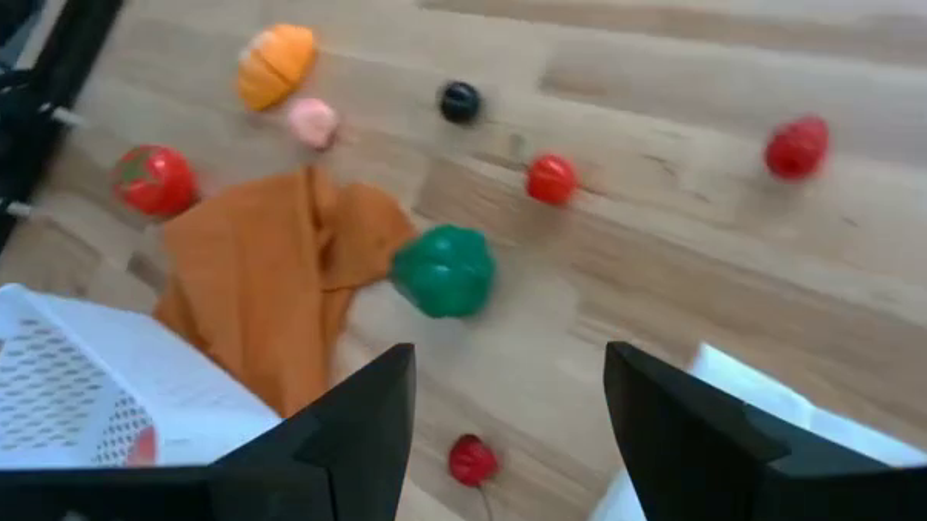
Input: If horizontal pixel positions are counted from the image's left edge, is the red ball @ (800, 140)'s value smaller or larger than the gripper's?
Output: Larger
Input: When packing items in order from the camera's right side to its left side, would the gripper be packed before the red ball?
Output: No
